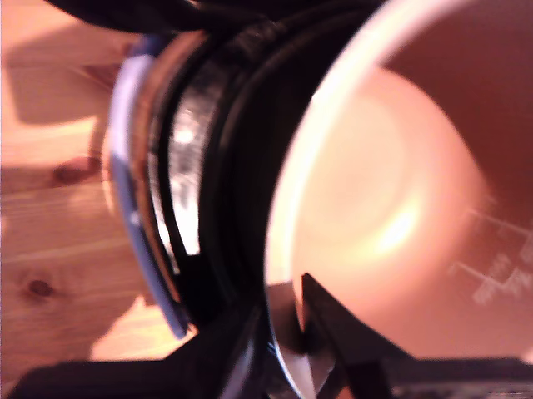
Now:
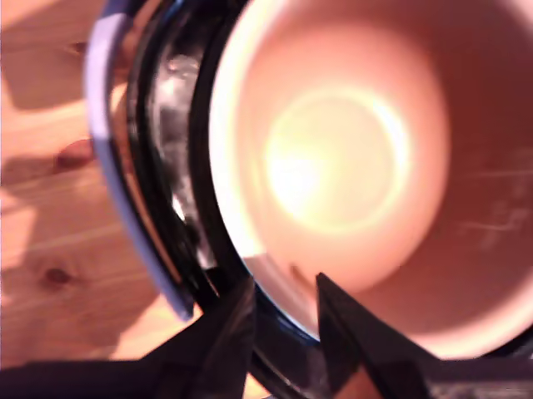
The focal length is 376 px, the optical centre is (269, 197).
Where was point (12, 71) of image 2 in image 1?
[20, 85]
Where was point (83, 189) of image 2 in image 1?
[77, 205]
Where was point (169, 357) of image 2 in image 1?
on the gripper
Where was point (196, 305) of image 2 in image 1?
[190, 324]
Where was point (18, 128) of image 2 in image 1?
[19, 140]
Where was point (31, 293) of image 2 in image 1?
[12, 304]
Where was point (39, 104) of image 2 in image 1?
[43, 119]
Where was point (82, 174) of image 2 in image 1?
[79, 190]
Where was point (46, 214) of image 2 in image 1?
[37, 226]
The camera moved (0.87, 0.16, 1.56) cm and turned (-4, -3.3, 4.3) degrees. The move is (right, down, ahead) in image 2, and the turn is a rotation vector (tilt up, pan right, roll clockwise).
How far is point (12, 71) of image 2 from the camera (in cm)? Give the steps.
Same point in image 1: (20, 85)
Lens distortion: small
Corrected for the turn = (20, 85) rotated by (4, 3.3, -4.3) degrees = (37, 79)
Parallax in x = 37 - 12 = 25 px
Pixels from centre = 37 - 269 = -232 px
Depth = (focal length * move right - pixels from centre * move ahead) / parallax = (376 * 0.87 - (-232) * 1.56) / 25 = (327.12 - (-361.92)) / 25 = 689.04 / 25 = 27.6 cm
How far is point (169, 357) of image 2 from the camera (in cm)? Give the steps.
Same point in image 1: it moves with the camera, so can't triangulate
Depth ≈ 8.0 cm
